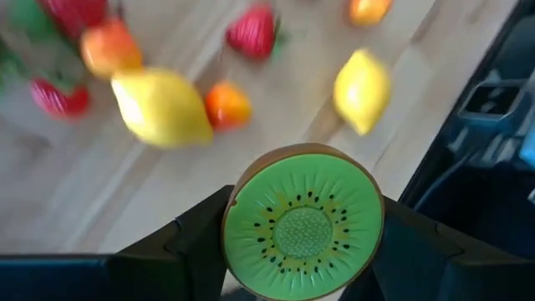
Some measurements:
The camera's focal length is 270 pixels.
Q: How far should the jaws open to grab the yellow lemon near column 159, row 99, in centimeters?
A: 4.4 cm
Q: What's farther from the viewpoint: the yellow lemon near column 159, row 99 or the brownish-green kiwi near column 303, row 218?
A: the yellow lemon
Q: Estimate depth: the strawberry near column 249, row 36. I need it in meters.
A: 0.178 m
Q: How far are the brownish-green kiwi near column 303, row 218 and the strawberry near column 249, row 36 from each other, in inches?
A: 5.5 in
